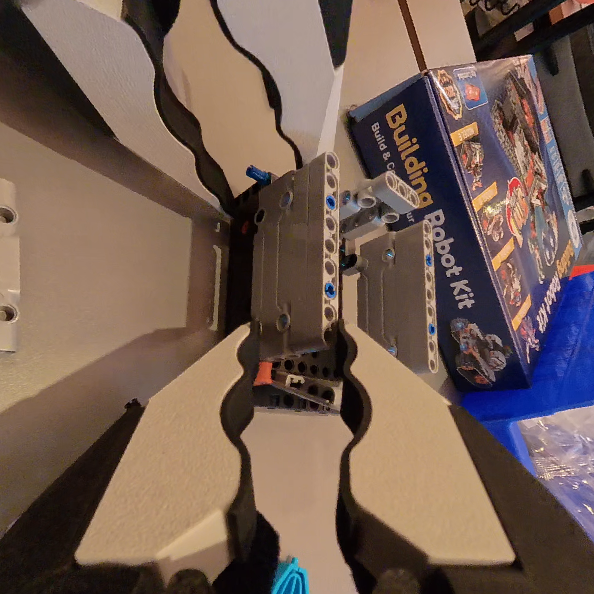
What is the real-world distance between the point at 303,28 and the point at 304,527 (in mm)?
201

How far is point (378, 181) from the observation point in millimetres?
163

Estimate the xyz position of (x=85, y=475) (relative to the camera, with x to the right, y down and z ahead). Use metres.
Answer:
(-0.040, 0.034, 0.071)

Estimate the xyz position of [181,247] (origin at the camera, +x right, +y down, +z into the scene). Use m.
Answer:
(-0.051, -0.019, 0.187)

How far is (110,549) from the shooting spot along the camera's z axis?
5.7 cm

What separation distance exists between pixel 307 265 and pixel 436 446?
81 millimetres

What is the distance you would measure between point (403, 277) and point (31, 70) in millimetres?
166

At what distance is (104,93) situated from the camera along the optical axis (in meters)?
0.136

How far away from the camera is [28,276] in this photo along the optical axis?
5.57 inches

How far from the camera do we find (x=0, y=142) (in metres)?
0.149

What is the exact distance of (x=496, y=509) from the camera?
6.5cm

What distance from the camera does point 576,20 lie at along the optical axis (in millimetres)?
1030

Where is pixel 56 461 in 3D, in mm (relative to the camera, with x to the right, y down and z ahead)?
(-81, 57, 129)

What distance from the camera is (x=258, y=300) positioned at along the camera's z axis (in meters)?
0.160

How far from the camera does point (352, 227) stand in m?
0.190
